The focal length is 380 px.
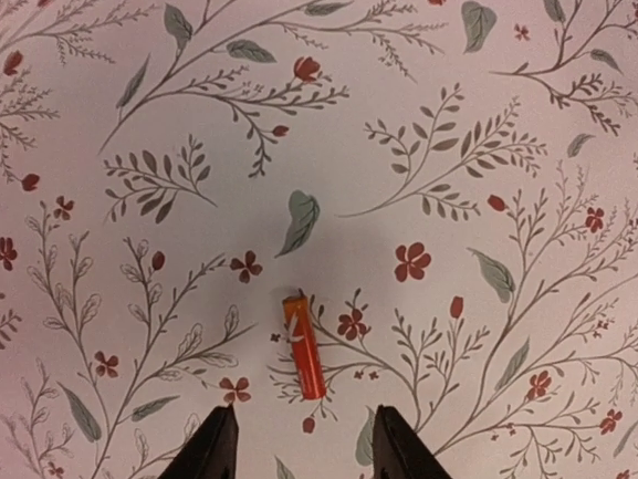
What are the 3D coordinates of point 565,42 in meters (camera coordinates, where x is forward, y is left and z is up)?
(0.157, -0.136, 0.106)

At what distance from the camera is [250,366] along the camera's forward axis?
0.152 m

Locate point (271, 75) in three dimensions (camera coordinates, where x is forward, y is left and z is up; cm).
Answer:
(15.1, 2.0, 7.0)

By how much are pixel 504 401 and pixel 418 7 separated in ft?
0.635

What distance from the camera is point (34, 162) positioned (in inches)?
5.77

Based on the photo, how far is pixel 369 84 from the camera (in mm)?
153

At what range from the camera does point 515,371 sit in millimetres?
157

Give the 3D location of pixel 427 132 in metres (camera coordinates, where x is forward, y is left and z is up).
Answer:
(0.154, -0.047, 0.046)

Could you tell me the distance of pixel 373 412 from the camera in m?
0.155

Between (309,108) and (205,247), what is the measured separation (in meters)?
0.072

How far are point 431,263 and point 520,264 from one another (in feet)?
0.147

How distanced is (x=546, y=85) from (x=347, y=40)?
0.103 metres

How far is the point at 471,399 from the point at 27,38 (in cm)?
29.9

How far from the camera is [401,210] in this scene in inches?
6.06

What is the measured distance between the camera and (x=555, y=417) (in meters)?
0.159

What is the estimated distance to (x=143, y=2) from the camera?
0.147 meters

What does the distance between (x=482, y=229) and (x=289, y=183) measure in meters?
0.086

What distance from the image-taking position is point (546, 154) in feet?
0.514
